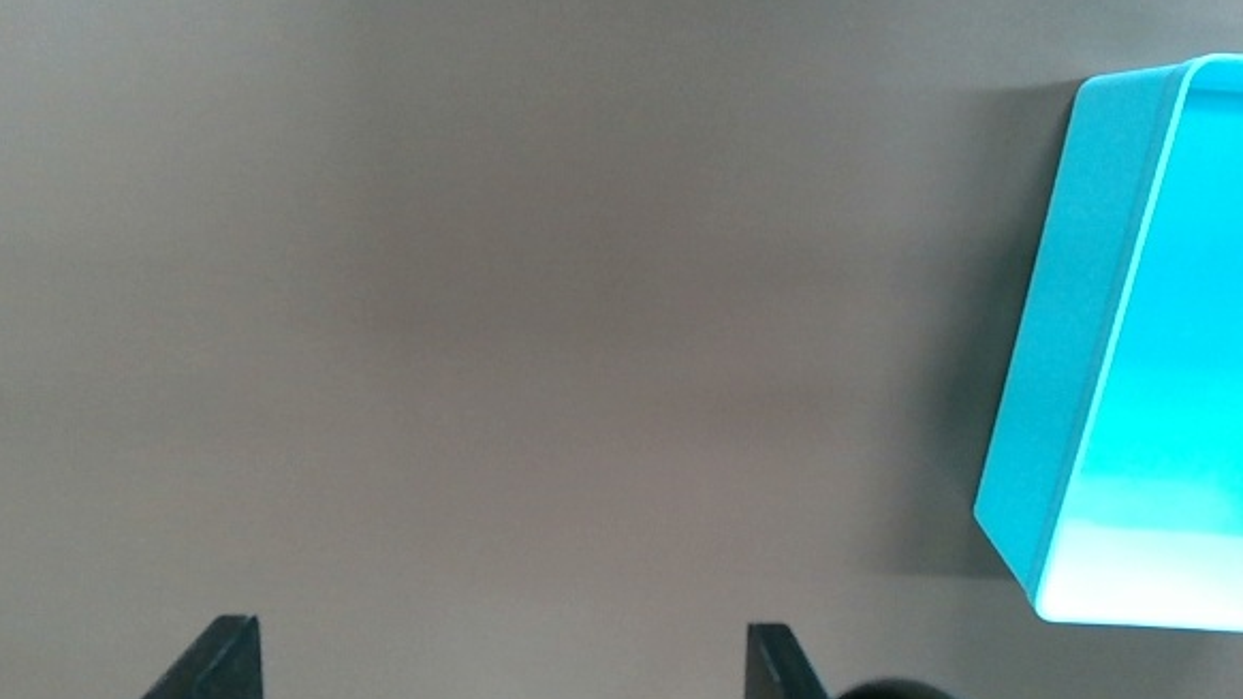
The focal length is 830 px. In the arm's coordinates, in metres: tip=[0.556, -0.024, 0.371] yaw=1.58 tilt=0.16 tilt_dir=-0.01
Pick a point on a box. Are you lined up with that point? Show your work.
Box: pixel (1073, 313)
Where the gripper would land: (542, 270)
Offset right in the image ≈ 0.310 m
Offset up in the image ≈ -0.018 m
Image right, in the arm's axes = (cos(yaw), sin(yaw)) = (cos(1.58), sin(1.58)) = (-0.009, 1.000)
Image up, in the arm's axes = (-sin(yaw), cos(yaw)) = (-1.000, -0.009)
Move = offset right × image right + offset up × image up = 0.310 × (-0.009, 1.000) + (-0.018) × (-1.000, -0.009) = (0.015, 0.310) m
Goal = tip + move = (0.556, -0.024) + (0.015, 0.310) = (0.571, 0.286) m
Distance to move = √(0.015² + 0.310²) = 0.310 m
Lined up (within 0.02 m)? 0.310 ≥ 0.02, so no
